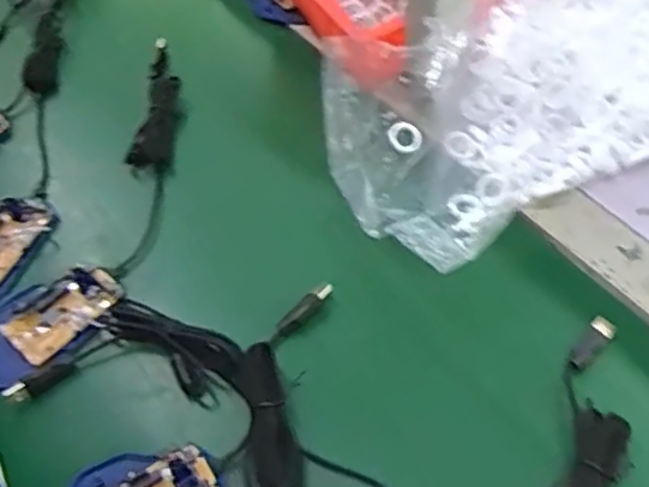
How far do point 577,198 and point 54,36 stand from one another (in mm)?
520

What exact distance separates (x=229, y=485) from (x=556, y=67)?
16.32 inches

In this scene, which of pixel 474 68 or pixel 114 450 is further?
pixel 474 68

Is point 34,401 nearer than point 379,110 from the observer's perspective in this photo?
Yes

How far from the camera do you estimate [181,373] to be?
1.525 feet

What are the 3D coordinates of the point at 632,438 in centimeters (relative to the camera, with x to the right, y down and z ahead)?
(18.7, 11.8, 42.1)

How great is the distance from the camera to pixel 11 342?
49.2 centimetres

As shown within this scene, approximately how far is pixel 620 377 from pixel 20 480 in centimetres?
38.4

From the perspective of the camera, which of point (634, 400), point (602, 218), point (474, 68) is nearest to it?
point (634, 400)

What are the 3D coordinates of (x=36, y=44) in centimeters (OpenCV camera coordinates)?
(-28.5, -19.6, 69.2)

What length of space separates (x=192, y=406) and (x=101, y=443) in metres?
0.06

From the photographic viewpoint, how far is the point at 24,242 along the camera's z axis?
545mm

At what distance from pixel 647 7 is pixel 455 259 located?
27.1 cm

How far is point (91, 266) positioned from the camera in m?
0.52

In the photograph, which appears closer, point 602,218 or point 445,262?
point 445,262

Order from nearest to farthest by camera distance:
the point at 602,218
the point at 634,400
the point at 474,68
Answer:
the point at 634,400, the point at 602,218, the point at 474,68

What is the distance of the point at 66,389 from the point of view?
477 millimetres

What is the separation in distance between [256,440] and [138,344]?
12.0 centimetres

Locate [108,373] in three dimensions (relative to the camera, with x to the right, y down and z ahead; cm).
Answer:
(-14.8, 8.9, 48.0)

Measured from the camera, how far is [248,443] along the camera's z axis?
0.43m

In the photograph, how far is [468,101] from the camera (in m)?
0.58

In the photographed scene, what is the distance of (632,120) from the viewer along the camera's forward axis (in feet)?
1.77

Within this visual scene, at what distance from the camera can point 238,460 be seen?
428 millimetres
